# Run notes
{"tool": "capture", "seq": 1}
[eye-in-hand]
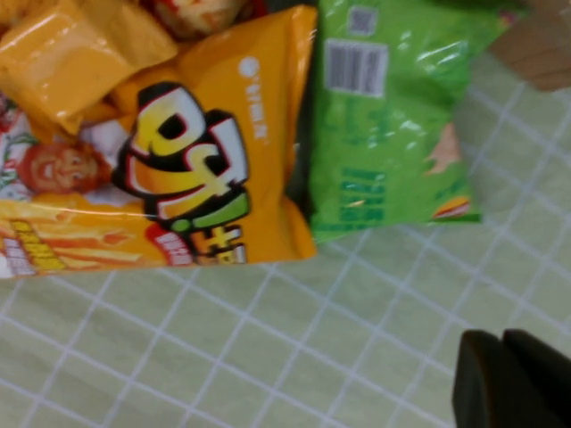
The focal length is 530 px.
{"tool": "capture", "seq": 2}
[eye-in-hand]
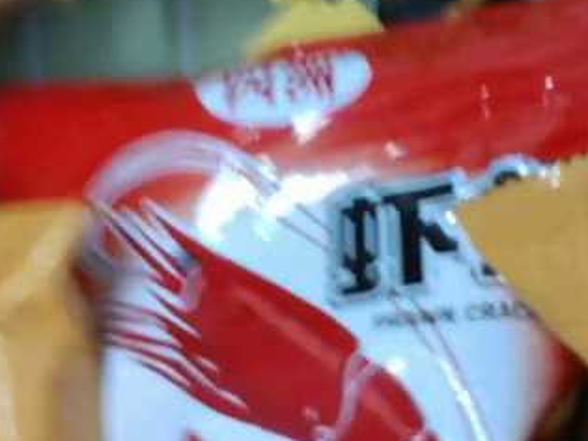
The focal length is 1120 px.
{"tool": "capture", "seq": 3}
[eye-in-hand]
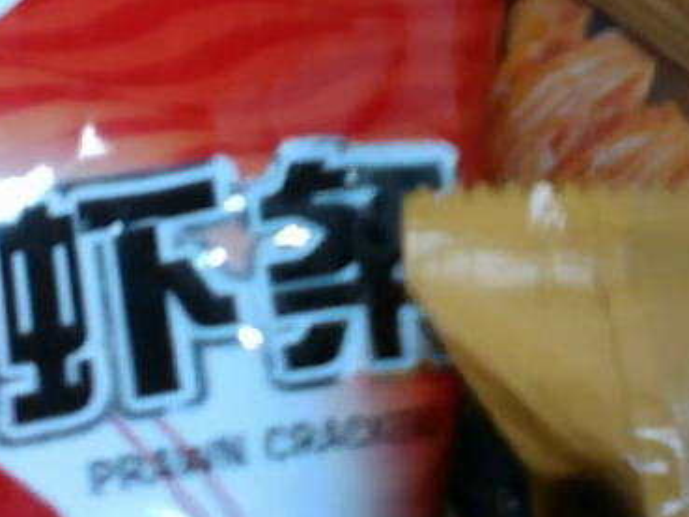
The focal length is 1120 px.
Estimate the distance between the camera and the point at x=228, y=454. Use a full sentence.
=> Seen from the camera, the point at x=228, y=454 lies at a depth of 9.1 cm.
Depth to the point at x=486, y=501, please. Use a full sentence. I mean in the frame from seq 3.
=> In camera coordinates, the point at x=486, y=501 has a depth of 9.6 cm.
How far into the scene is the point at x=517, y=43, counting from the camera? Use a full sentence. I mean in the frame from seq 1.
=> The point at x=517, y=43 lies at roughly 37.1 cm from the camera.
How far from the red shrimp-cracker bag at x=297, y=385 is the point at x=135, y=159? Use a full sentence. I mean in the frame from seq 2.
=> The red shrimp-cracker bag at x=297, y=385 lies at a distance from the point at x=135, y=159 of about 6.2 cm.
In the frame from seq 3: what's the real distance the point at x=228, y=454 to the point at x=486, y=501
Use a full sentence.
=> Between the point at x=228, y=454 and the point at x=486, y=501, the distance is 2.3 cm.
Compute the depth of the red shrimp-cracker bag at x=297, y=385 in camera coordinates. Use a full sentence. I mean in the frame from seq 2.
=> The red shrimp-cracker bag at x=297, y=385 lies at roughly 22.5 cm from the camera.
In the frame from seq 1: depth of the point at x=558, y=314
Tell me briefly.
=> The depth of the point at x=558, y=314 is 45.7 cm.
